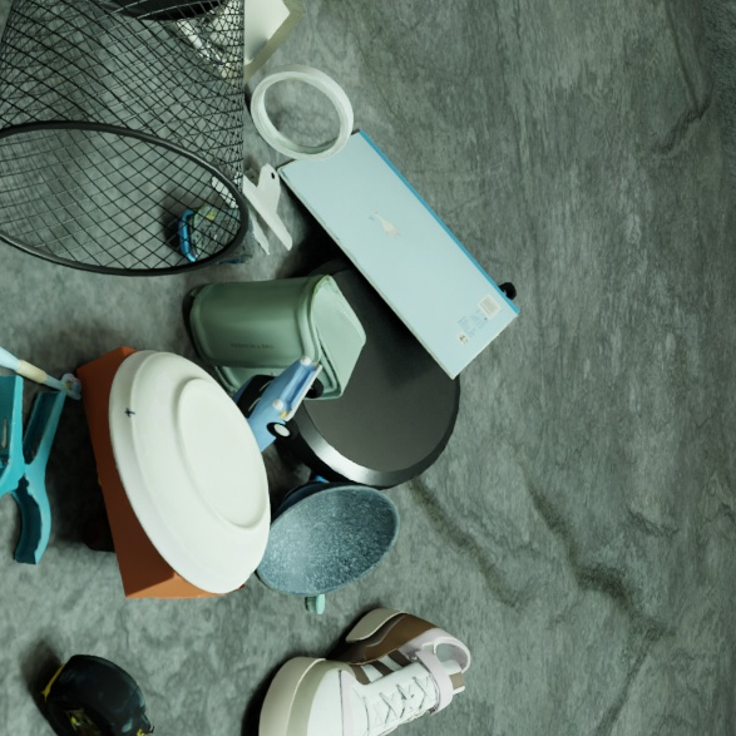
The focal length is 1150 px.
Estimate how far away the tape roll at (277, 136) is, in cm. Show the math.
Opposite edges: (250, 112), (353, 112)
True size ≈ 9.1 cm
Size in pixels = 353 - 250 = 103 px
Depth = focal length × true size / size in pixels = 1150 × 9.1 / 103 = 101.6 cm
